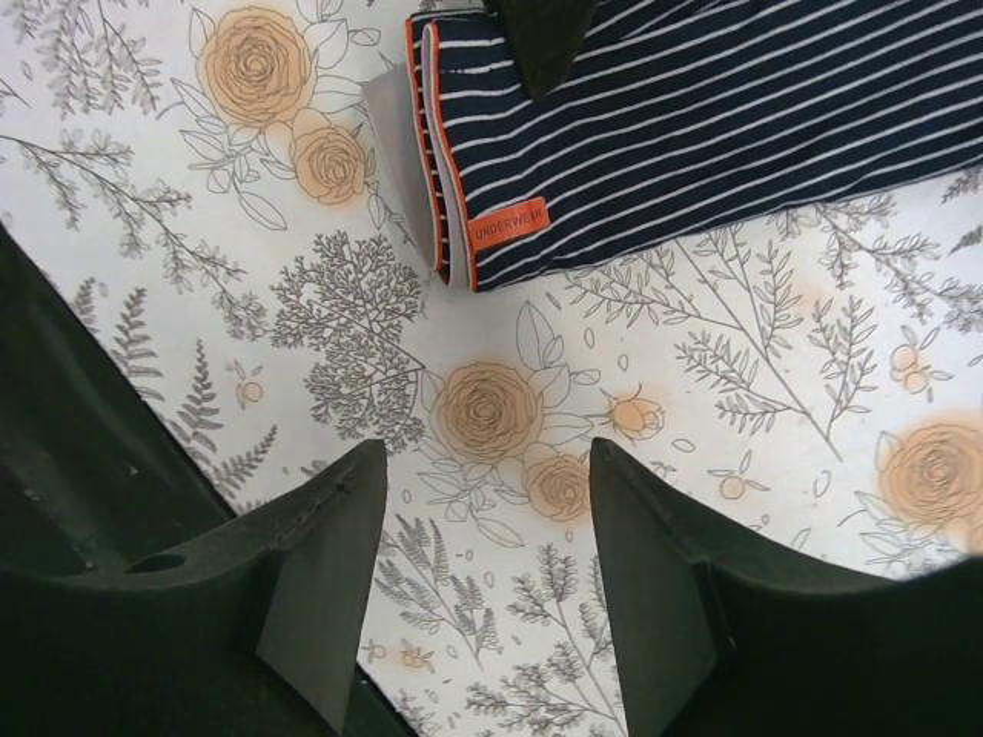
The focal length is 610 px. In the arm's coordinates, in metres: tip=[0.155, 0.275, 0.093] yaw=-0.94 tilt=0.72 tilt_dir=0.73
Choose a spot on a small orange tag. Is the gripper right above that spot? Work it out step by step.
Small orange tag: pixel (524, 218)
Where the gripper would land: (507, 393)
Gap right in the picture ≈ 0.006 m
Gap up in the picture ≈ 0.062 m
Picture right, in the arm's axes = (cos(yaw), sin(yaw)) = (cos(-0.94), sin(-0.94)) = (0.590, -0.808)
Picture up, in the arm's axes = (-sin(yaw), cos(yaw)) = (0.808, 0.590)
Move = gap right × picture right + gap up × picture up = 0.006 × (0.590, -0.808) + 0.062 × (0.808, 0.590) = (0.054, 0.032) m
New position = tip + move = (0.155, 0.275) + (0.054, 0.032) = (0.209, 0.307) m
Length of the move = √(0.054² + 0.032²) = 0.063 m
Lined up (within 0.02 m)? 0.063 ≥ 0.02, so no
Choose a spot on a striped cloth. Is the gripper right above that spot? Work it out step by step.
Striped cloth: pixel (701, 114)
Where the gripper would land: (507, 393)
Gap right in the picture ≈ 0.064 m
Gap up in the picture ≈ 0.096 m
Picture right, in the arm's axes = (cos(yaw), sin(yaw)) = (cos(-0.94), sin(-0.94)) = (0.590, -0.808)
Picture up, in the arm's axes = (-sin(yaw), cos(yaw)) = (0.808, 0.590)
Move = gap right × picture right + gap up × picture up = 0.064 × (0.590, -0.808) + 0.096 × (0.808, 0.590) = (0.115, 0.005) m
New position = tip + move = (0.155, 0.275) + (0.115, 0.005) = (0.270, 0.280) m
Length of the move = √(0.115² + 0.005²) = 0.115 m
Lined up (within 0.02 m)? 0.115 ≥ 0.02, so no
